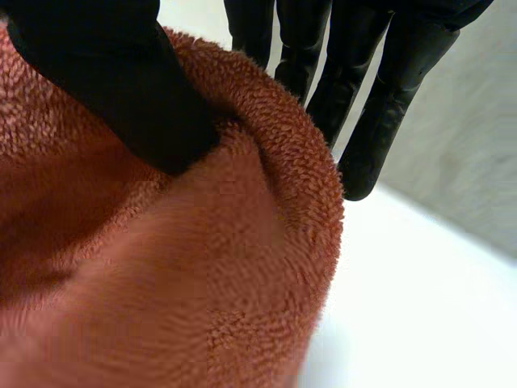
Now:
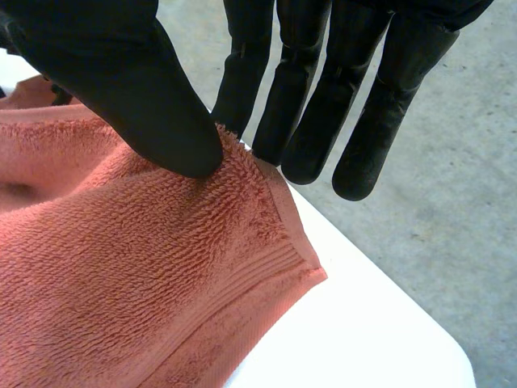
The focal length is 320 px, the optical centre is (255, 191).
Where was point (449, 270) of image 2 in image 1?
out of view
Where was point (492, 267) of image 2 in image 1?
out of view
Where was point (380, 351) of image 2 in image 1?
out of view
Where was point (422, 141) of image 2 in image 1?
out of view
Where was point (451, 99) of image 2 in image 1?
out of view
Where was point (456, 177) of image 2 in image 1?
out of view
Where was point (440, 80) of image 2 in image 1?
out of view
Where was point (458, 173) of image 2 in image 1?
out of view
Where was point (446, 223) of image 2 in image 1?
out of view
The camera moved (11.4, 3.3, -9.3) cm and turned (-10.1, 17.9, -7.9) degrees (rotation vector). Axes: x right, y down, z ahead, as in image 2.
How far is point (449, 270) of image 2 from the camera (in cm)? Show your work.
Match in image 1: out of view, so can't triangulate
Estimated depth ≈ 65.3 cm
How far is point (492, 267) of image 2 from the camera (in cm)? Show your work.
Match in image 1: out of view, so can't triangulate
Estimated depth ≈ 61.7 cm
